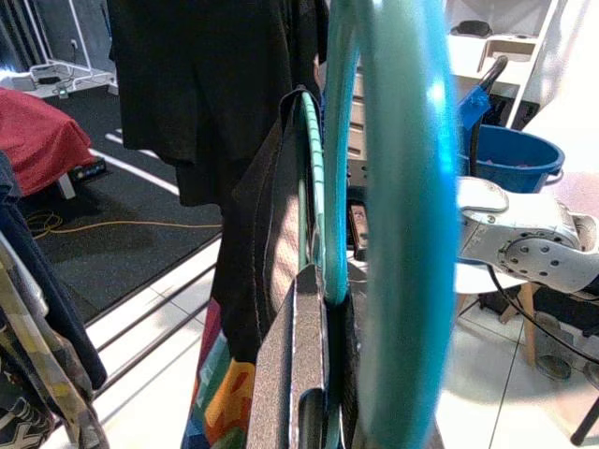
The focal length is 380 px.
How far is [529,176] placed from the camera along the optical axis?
792mm

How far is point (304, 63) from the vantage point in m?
0.84

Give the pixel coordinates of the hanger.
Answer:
(397, 234)

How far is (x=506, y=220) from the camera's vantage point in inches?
11.16

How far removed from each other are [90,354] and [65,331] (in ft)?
0.21

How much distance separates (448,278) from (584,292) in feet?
1.05

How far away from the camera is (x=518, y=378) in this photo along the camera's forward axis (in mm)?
1064

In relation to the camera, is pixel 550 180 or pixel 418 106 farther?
pixel 550 180

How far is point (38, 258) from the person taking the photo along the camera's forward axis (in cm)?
46.7

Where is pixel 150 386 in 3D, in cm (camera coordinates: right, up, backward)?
(-40.6, -43.9, -100.6)

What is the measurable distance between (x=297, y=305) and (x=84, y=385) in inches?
22.91

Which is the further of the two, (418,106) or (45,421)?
(45,421)

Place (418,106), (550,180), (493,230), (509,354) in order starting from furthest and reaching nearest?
(509,354), (550,180), (493,230), (418,106)

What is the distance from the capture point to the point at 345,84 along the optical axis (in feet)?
0.23

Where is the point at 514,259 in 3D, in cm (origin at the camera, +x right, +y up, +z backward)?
(16.7, -2.9, -29.7)

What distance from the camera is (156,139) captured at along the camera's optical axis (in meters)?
0.81

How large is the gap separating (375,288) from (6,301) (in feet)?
1.62

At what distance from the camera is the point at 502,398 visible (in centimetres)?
101.6
